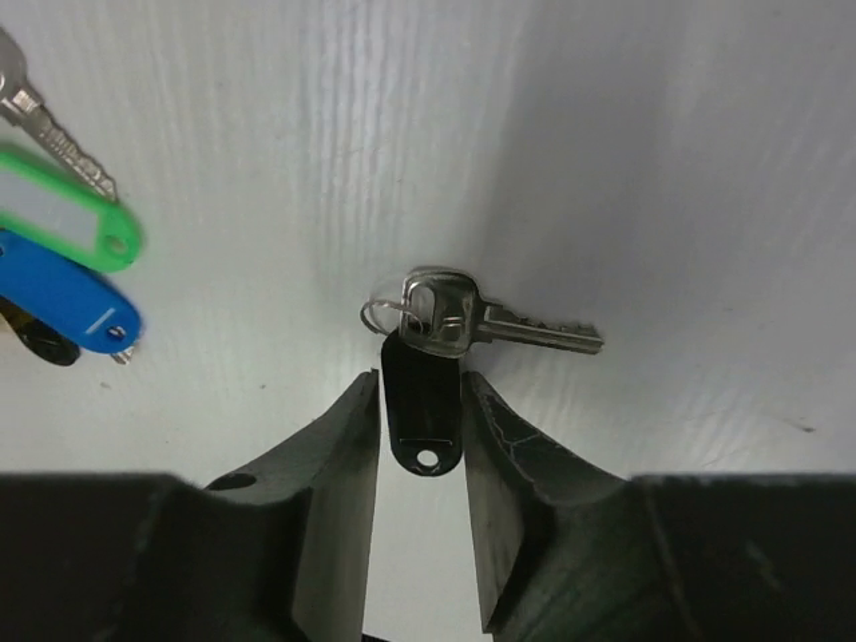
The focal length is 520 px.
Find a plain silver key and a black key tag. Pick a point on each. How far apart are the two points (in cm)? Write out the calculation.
Plain silver key: at (464, 320), depth ≈ 13.3 cm
Black key tag: at (420, 381), depth ≈ 14.2 cm
Difference across the image ≈ 2.0 cm
Depth difference = 14.2 − 13.3 = 0.9 cm
Total distance = √(difference across the image² + depth difference²) = √(2.0² + 0.9²) = 2.2 cm
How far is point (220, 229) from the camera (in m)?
0.14
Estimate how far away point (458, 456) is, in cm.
14.5
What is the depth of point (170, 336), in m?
0.17
